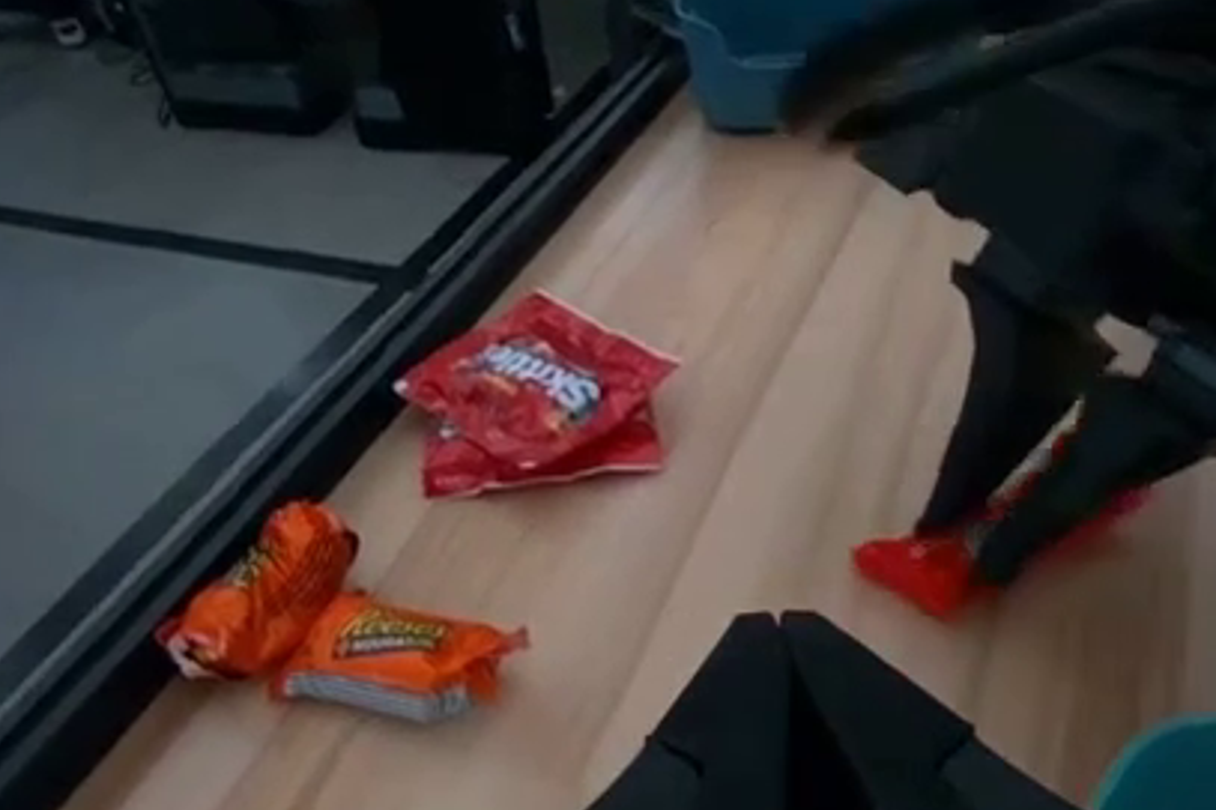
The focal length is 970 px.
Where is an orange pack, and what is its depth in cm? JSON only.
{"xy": [240, 629], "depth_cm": 27.1}
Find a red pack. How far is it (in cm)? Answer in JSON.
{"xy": [539, 378], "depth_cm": 33.8}
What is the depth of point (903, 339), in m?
0.37
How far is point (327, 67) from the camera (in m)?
2.63
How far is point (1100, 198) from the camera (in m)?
0.18
